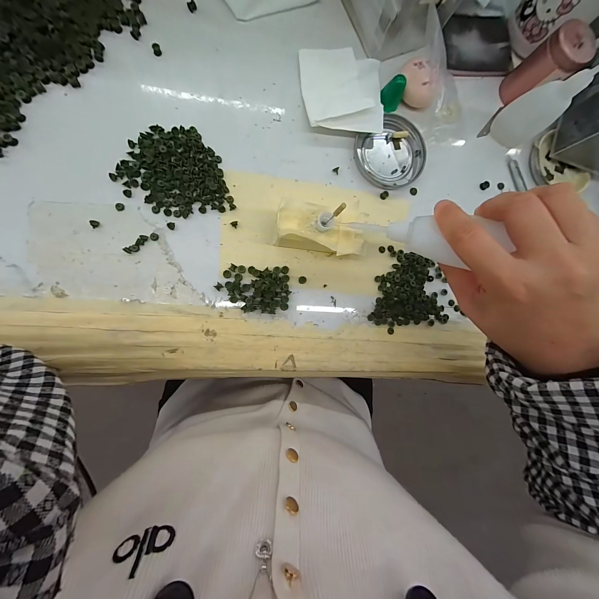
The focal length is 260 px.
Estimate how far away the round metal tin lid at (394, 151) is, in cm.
28.2
